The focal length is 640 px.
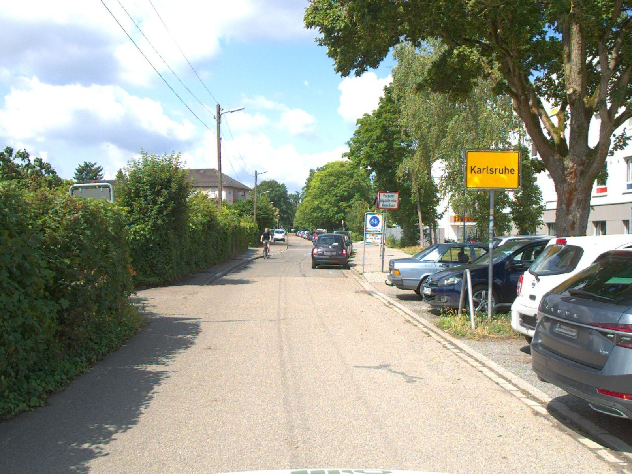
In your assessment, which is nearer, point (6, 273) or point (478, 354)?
point (6, 273)

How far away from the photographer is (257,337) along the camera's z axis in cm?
959

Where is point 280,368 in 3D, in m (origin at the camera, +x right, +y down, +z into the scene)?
(-0.41, 1.45, 7.34)

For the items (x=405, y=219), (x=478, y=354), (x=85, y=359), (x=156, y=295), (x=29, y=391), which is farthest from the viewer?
(x=405, y=219)

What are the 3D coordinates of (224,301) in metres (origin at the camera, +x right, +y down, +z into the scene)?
(-2.08, 1.39, 14.46)

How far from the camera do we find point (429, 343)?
30.5 feet

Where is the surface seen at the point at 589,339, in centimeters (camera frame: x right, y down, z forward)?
(206, 74, 484)

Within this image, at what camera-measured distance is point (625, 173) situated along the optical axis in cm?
3475

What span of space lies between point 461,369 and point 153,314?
633 centimetres

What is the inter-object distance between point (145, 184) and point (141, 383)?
39.8ft

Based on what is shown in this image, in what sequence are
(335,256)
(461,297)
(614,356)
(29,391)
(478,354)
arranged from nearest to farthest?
(614,356) < (29,391) < (478,354) < (461,297) < (335,256)

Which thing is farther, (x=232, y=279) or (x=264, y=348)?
(x=232, y=279)

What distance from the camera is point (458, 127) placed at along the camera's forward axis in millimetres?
24014

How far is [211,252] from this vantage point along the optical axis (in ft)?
91.2

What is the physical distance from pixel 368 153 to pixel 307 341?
3981 cm

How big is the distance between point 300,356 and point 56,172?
7165mm

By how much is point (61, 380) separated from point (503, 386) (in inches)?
177

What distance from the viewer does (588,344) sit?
15.2 ft

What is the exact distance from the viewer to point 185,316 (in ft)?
37.9

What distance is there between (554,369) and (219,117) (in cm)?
2821

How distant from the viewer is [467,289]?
12.0m

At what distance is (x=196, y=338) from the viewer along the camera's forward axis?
923cm
